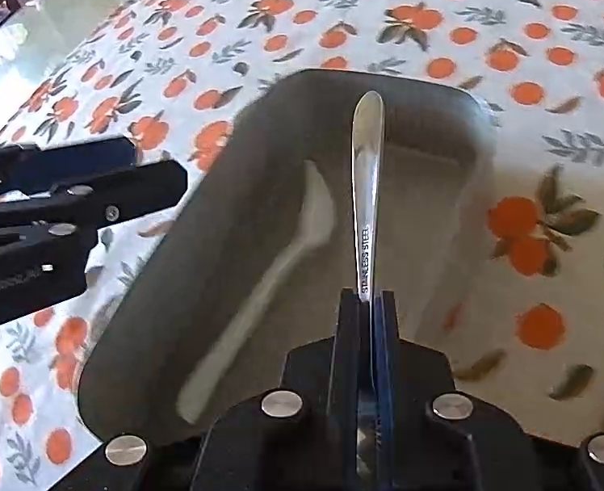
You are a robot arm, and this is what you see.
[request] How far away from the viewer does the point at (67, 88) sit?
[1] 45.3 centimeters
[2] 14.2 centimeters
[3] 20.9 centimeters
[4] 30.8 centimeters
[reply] 1
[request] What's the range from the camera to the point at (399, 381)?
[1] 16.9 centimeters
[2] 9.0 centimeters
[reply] 2
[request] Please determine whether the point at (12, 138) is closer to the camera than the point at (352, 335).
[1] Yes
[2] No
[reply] 2
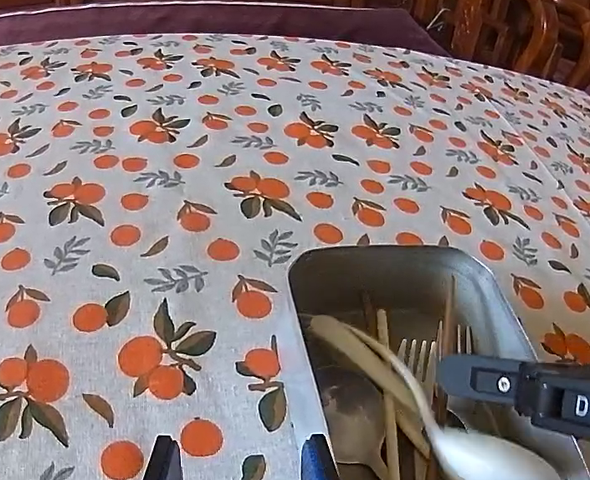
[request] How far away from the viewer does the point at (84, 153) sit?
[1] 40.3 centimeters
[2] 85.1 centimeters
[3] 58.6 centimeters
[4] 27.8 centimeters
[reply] 1
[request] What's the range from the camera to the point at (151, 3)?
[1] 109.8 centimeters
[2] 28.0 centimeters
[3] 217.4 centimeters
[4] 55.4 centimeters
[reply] 1
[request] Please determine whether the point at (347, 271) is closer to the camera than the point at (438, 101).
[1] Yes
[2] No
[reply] 1
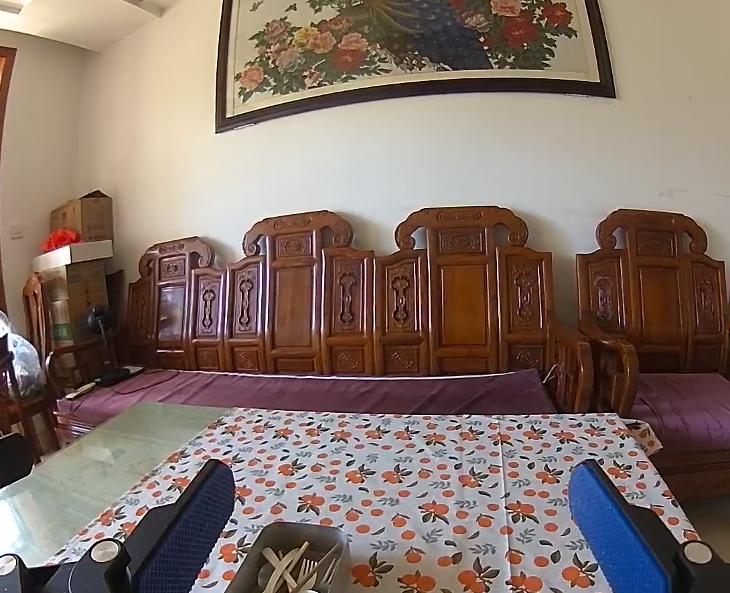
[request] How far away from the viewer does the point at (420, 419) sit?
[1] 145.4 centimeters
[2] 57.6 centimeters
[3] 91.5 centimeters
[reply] 3
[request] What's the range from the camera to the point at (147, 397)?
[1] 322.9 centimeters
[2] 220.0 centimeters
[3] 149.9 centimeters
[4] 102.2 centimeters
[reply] 3
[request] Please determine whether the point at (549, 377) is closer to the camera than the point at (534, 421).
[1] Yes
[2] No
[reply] 2
